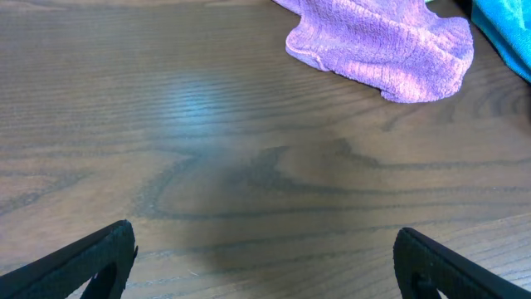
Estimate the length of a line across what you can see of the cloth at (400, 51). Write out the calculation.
Physical span ~ 19.0 cm
Edges: (286, 51), (473, 51)
Apparent span = 473 - 286 = 187 px
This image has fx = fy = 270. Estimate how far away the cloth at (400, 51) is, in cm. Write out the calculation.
Distance from the camera = focal length * physical span / apparent span = 270 * 19.0 / 187 = 27.4 cm
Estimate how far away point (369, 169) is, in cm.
23.7
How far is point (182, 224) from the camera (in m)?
0.197
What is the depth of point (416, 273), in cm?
8.3
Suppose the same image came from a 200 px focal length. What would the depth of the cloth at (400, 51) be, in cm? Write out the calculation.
Distance from the camera = focal length * physical span / apparent span = 200 * 19.0 / 187 = 20.3 cm
